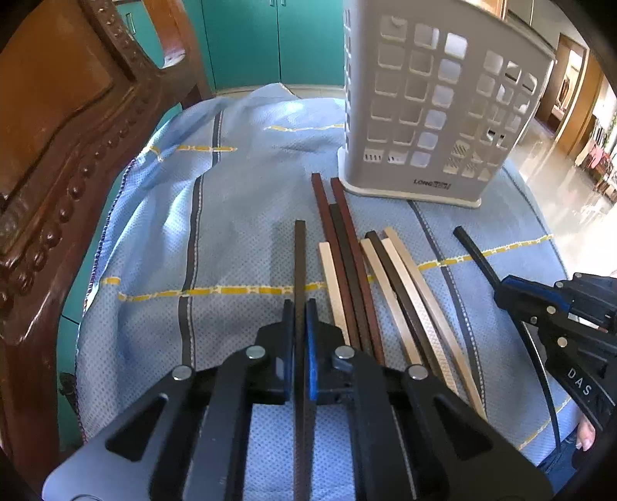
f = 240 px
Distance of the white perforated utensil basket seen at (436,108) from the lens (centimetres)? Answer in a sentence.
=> The distance between the lens and the white perforated utensil basket seen at (436,108) is 10.3 cm.
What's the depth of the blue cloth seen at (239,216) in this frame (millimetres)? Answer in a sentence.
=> Seen from the camera, the blue cloth seen at (239,216) lies at a depth of 154 mm.
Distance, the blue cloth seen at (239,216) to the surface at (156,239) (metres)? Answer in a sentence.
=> The estimated distance from the surface at (156,239) to the blue cloth seen at (239,216) is 0.063 m.
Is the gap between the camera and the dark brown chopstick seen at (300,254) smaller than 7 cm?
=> no
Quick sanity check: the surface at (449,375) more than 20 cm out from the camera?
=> no
